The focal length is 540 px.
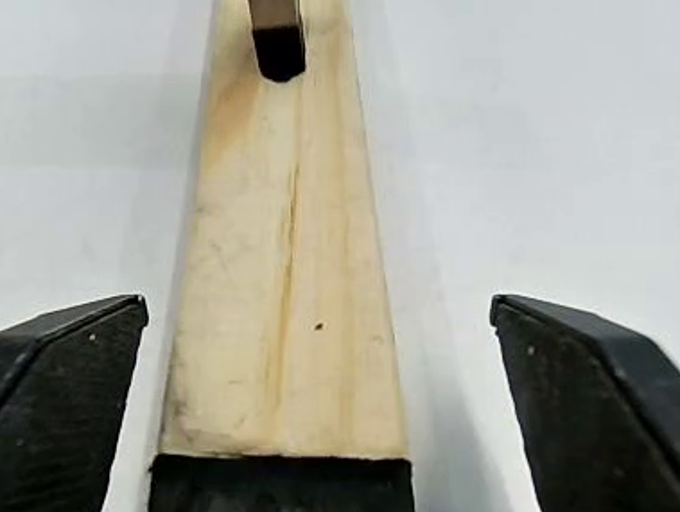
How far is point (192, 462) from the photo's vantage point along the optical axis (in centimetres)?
8.5

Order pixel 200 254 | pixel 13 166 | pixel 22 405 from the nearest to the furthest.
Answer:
pixel 22 405, pixel 200 254, pixel 13 166

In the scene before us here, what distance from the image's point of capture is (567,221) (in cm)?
14.3

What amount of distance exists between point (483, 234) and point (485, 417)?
0.05m

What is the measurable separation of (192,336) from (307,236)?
3.1cm

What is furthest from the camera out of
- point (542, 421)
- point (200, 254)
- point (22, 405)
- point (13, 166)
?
point (13, 166)

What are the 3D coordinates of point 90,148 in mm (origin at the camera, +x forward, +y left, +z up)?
(155, 71, 31)

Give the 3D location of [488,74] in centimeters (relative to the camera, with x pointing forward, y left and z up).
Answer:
(18.1, -4.8, 5.8)

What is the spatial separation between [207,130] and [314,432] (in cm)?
7.6

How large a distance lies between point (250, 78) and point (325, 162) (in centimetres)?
3.5

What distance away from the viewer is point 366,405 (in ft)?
0.30

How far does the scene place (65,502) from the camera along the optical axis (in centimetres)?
7.0

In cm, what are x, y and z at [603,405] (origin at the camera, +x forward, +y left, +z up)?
(6.5, -3.1, -1.8)

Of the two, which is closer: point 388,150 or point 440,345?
point 440,345

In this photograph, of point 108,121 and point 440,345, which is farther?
point 108,121

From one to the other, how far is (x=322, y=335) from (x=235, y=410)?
0.02 metres

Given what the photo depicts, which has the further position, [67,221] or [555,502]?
[67,221]

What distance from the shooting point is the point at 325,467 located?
84 mm

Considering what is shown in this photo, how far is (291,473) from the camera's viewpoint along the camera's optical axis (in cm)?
8.3

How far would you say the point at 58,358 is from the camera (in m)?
0.07

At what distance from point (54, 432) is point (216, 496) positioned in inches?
1.02

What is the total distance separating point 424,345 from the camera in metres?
0.12

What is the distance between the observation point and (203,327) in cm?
10.1
